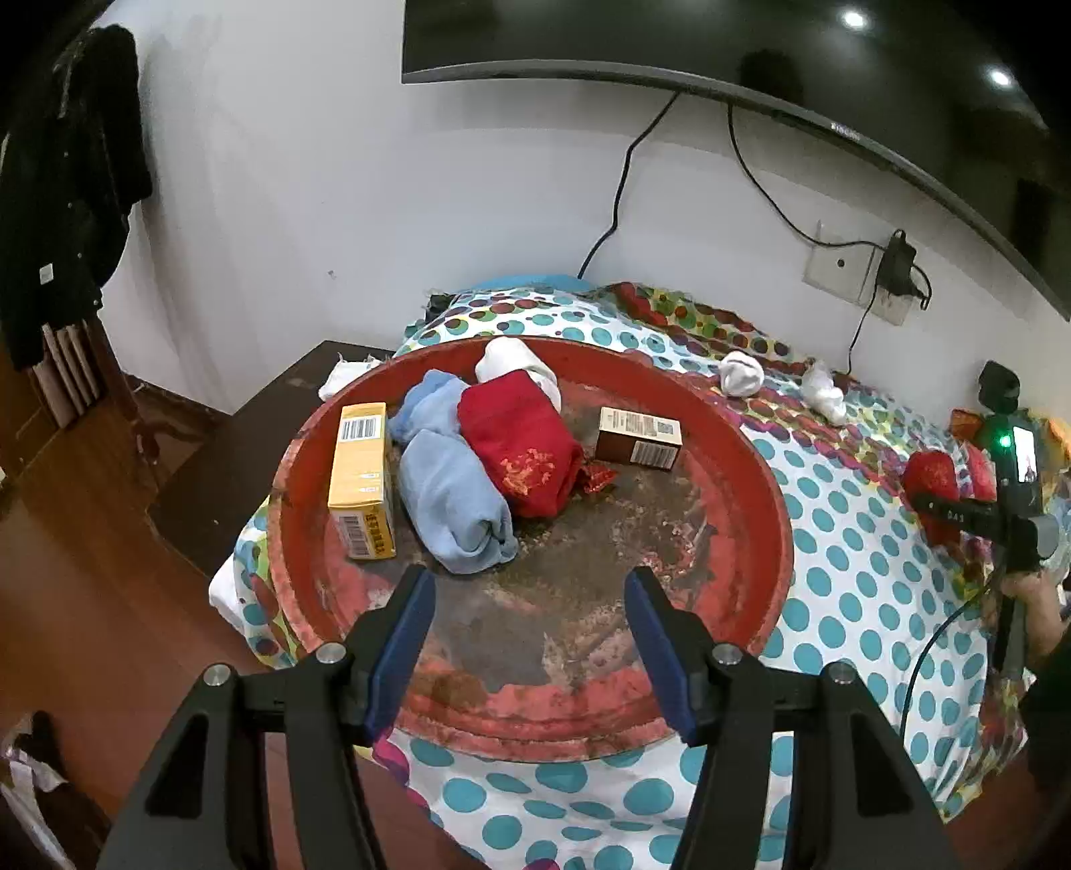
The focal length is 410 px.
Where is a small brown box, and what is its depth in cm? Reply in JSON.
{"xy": [630, 436], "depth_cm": 28.3}
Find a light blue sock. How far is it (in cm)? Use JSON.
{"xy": [462, 520], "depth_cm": 20.5}
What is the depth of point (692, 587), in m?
0.227
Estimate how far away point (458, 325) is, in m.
0.419
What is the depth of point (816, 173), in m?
0.304
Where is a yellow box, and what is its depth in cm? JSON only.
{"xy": [362, 494], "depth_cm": 19.8}
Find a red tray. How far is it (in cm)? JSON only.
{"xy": [529, 668], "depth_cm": 18.9}
